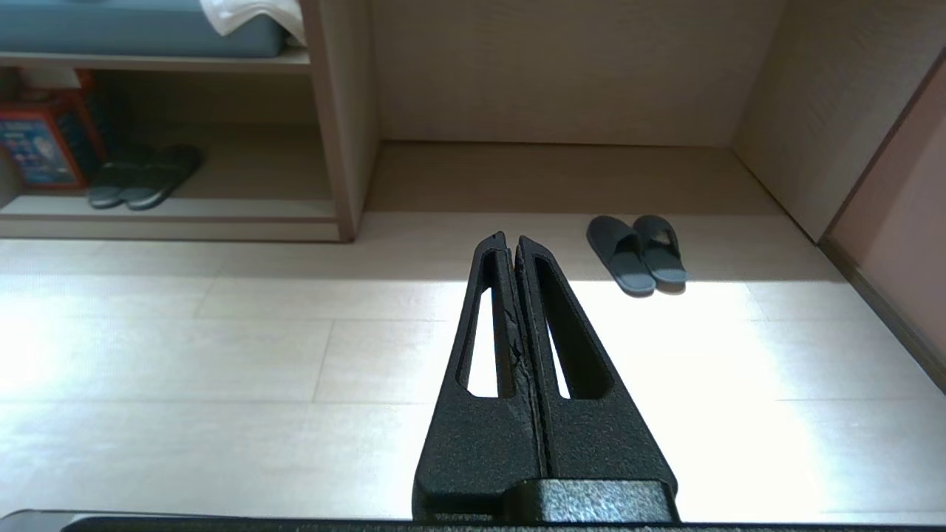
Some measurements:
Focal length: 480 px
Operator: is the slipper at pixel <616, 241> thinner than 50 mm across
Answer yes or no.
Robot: No.
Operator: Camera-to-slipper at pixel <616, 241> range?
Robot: Approx. 1114 mm.
